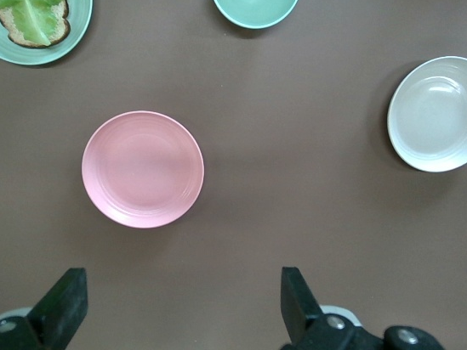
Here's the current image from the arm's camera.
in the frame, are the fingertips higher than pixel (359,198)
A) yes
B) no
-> B)
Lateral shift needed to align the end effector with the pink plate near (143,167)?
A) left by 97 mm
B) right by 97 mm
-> A)
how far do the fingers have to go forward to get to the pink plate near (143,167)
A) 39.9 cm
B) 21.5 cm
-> A)
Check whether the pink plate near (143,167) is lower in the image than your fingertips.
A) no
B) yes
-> A)
